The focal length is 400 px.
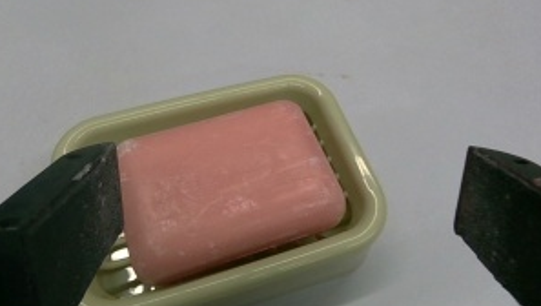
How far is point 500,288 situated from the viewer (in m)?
0.173

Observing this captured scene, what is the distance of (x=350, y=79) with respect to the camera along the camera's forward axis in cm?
22.4

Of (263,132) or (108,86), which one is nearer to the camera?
(263,132)

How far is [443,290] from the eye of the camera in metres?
0.171

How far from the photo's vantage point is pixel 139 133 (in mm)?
170

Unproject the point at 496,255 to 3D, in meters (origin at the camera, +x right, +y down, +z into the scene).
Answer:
(0.046, 0.021, 0.083)

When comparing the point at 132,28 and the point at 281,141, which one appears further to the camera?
the point at 132,28

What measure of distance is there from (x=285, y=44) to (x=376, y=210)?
0.124m

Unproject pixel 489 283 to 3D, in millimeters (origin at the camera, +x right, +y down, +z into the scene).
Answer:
(92, 55, 173)

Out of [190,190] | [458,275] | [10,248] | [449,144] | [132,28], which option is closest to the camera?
[10,248]

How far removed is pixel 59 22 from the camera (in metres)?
0.232

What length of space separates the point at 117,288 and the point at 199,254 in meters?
0.033

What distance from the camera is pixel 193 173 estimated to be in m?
0.140

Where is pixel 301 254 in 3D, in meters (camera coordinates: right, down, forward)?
(0.011, 0.036, 0.141)

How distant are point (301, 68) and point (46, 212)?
0.592 feet

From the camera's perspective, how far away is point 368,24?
9.70 inches

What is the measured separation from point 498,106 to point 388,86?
0.059 metres

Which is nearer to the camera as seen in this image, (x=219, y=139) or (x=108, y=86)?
(x=219, y=139)

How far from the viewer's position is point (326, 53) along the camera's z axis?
0.232 metres

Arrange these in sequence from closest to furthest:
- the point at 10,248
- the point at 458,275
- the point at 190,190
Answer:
the point at 10,248
the point at 190,190
the point at 458,275

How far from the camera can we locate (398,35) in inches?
9.60

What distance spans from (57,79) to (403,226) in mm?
195

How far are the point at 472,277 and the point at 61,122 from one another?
0.681 ft
